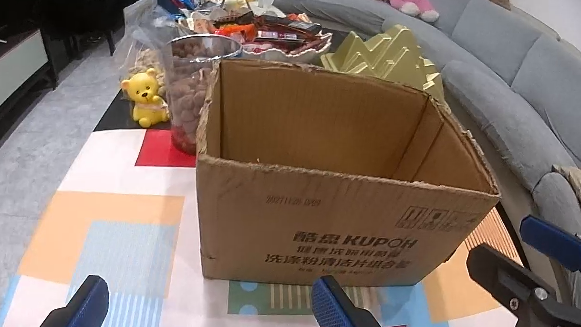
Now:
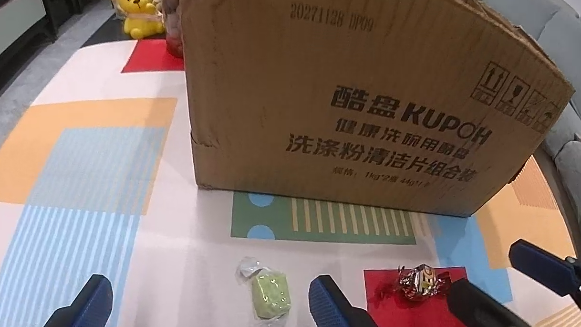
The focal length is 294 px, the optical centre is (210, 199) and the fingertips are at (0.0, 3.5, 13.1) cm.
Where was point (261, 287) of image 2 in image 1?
out of view
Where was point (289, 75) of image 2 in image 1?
[265, 228]
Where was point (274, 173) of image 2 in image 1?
[257, 271]
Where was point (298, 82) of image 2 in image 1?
[271, 231]
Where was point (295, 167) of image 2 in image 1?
[272, 268]
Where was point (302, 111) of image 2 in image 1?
[274, 243]
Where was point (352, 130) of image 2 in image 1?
[308, 251]
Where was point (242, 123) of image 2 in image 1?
[235, 248]
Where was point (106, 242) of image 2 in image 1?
[138, 318]
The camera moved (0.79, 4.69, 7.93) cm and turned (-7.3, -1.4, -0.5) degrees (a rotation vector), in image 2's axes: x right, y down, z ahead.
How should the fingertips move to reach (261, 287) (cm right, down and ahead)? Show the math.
Same point in image 1: out of view, so can't triangulate
Depth ≈ 14.8 cm
Right of the camera ≈ 2.7 cm
Down from the camera ≈ 4.6 cm
Offset = (right, down, depth) − fingertips = (2.7, 4.6, 14.8) − (0.0, 3.5, 13.1) = (2.7, 1.1, 1.7) cm
Between the fingers? maybe
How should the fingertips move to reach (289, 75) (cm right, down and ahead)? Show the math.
Same point in image 1: (265, 228)
Lens distortion: too large to triangulate
Depth ≈ 11.3 cm
Right of the camera ≈ 3.3 cm
Down from the camera ≈ -5.2 cm
Offset = (right, down, depth) − fingertips = (3.3, -5.2, 11.3) − (0.0, 3.5, 13.1) = (3.3, -8.7, -1.8) cm
Between the fingers? no
